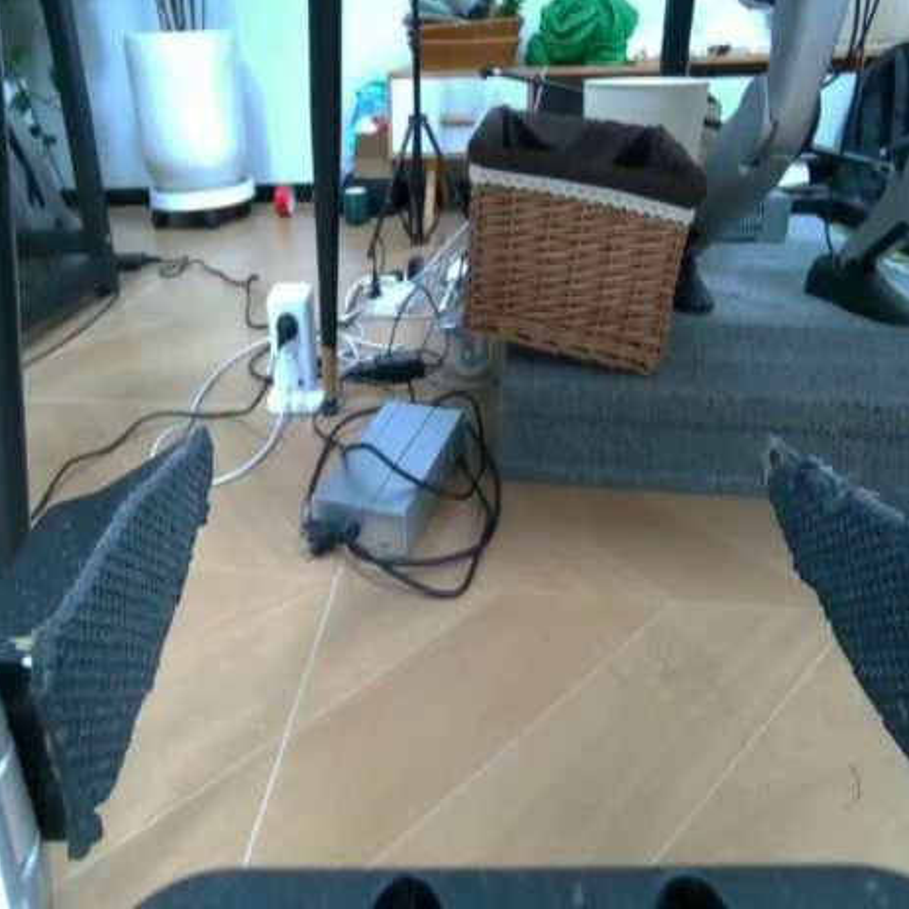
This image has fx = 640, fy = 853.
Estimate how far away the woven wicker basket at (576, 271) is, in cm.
87.4
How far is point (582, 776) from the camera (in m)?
0.563
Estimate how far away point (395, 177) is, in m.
2.260
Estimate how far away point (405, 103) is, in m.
2.175
